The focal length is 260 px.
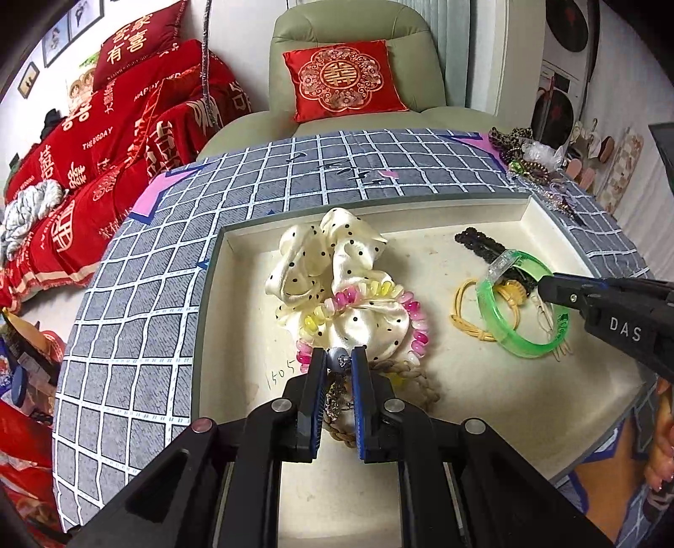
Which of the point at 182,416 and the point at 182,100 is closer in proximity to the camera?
the point at 182,416

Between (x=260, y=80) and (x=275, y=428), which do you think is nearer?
(x=275, y=428)

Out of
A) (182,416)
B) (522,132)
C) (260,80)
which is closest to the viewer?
(182,416)

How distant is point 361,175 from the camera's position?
0.910ft

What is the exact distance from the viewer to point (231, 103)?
1.02m

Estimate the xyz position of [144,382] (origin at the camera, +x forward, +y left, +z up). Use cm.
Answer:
(14.1, 14.3, -6.9)

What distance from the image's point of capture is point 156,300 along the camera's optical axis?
0.616ft

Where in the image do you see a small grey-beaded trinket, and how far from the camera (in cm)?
(337, 353), 12.0 cm

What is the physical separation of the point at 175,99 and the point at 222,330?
3.240 feet

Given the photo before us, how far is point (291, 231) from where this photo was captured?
0.14 meters

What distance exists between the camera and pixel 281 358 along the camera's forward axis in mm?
149

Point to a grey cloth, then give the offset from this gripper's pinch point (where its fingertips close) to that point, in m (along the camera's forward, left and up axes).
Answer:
(139,320), offset (0.043, 0.172, 0.008)

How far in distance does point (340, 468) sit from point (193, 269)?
194 mm

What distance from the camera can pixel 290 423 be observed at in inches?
2.77

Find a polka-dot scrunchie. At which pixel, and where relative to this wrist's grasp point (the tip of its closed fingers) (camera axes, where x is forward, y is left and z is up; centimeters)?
(337,269), offset (1.5, 0.1, 4.5)

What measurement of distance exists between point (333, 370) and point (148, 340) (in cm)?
15.6

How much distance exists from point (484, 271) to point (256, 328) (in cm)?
17.3

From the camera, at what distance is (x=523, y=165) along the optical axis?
275 mm

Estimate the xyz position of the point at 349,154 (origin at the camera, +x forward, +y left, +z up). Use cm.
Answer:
(31.6, -1.2, 17.9)

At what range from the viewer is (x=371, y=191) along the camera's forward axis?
0.841 feet

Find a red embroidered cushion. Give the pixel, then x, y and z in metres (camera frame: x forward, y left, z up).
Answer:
(343, 80), at (0.712, -0.014, 0.745)

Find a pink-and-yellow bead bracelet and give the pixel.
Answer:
[371, 295]
